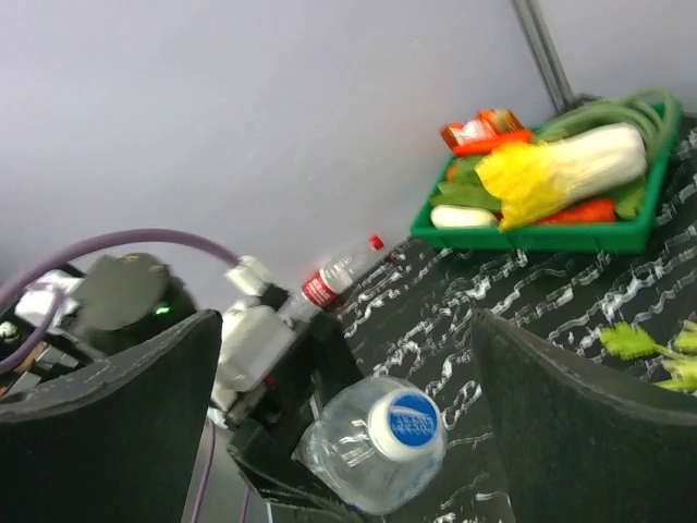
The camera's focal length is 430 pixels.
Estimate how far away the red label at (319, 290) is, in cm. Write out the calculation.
Physical span ≈ 6.3 cm
Edge pixels: (309, 280), (330, 301)
Span in the image = √((330 − 309)² + (301 − 280)²) = 30 px
Depth = focal length × physical span / span in the image = 430 × 6.3 / 30 = 90.3 cm
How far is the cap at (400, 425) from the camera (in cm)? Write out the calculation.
Physical span ≈ 3.5 cm
Edge pixels: (372, 440), (436, 408)
Span in the image = √((436 − 372)² + (440 − 408)²) = 72 px
Depth = focal length × physical span / span in the image = 430 × 3.5 / 72 = 20.9 cm
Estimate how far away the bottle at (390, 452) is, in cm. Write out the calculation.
Physical span ≈ 6.8 cm
Edge pixels: (331, 399), (426, 485)
Span in the image = √((426 − 331)² + (485 − 399)²) = 128 px
Depth = focal length × physical span / span in the image = 430 × 6.8 / 128 = 22.8 cm
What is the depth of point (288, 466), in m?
0.265
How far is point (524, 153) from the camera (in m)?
0.585
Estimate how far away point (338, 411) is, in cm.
23.3
